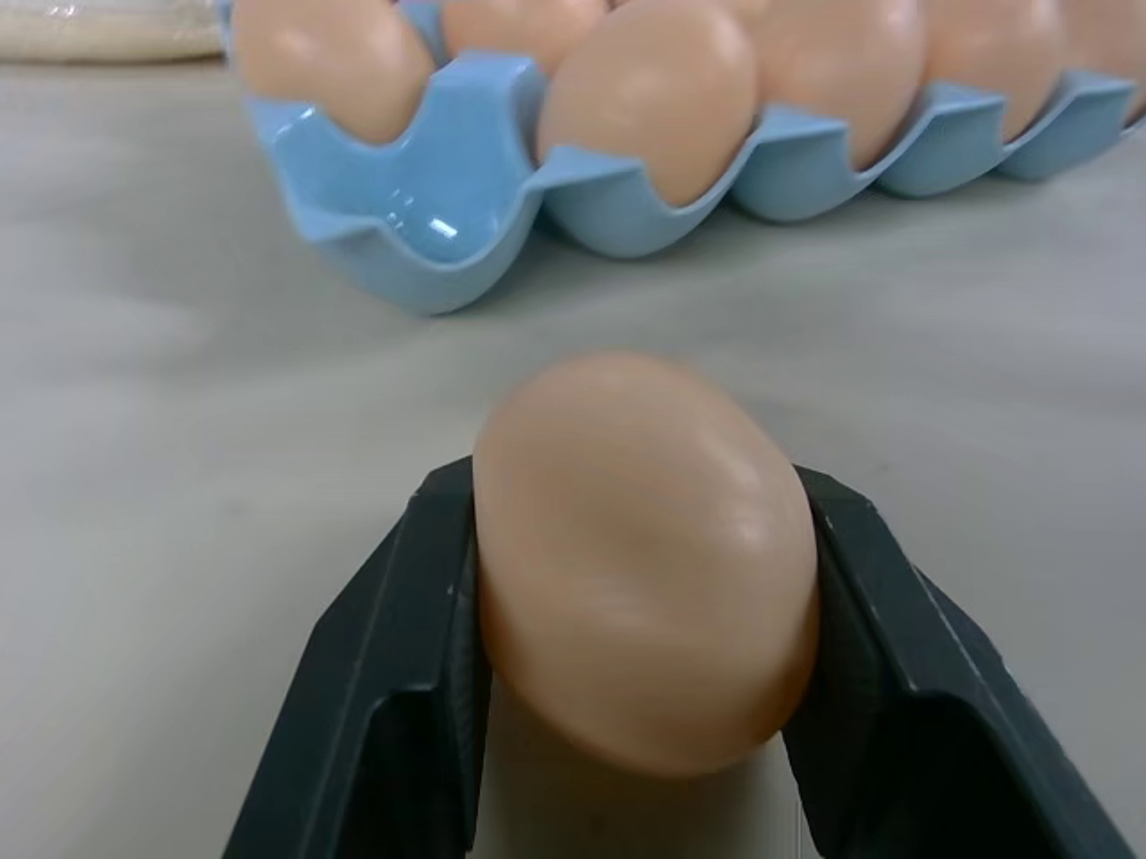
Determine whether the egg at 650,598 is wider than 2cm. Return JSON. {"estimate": true}
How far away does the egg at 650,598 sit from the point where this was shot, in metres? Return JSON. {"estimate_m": 0.066}
